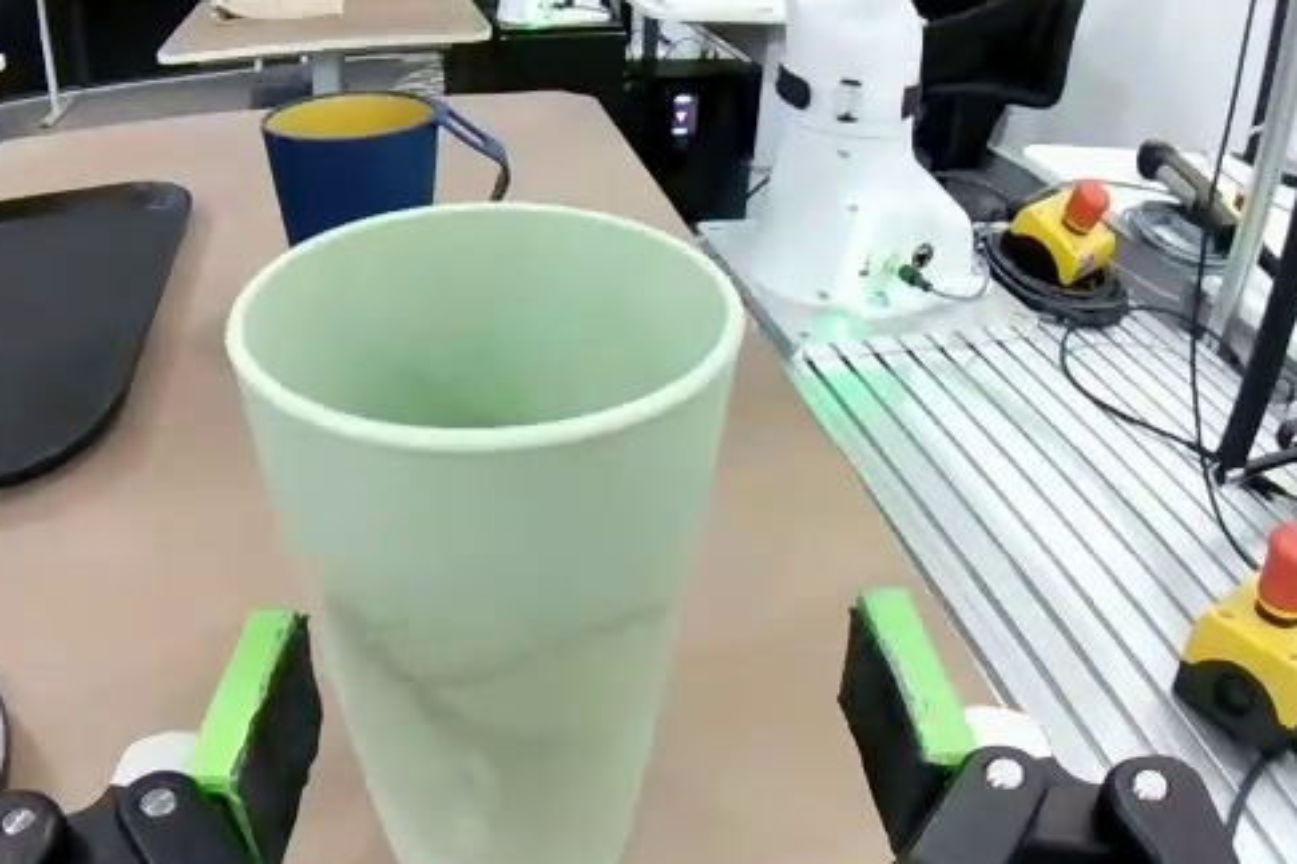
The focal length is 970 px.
Q: A time-of-flight sensor at the camera times light round trips. Which gives the longer round trip: the handle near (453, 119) or the green tumbler?
A: The handle.
Q: Suppose the green tumbler and the handle were shifted, keeping their distances from the camera, so it looked straight through both. Which would be in front, the green tumbler or the handle?
A: The green tumbler.
Q: If you pan a magnifier upward starting at the photo's bottom edge, which of the green tumbler or the blue cup does it pass over first?
A: The green tumbler.
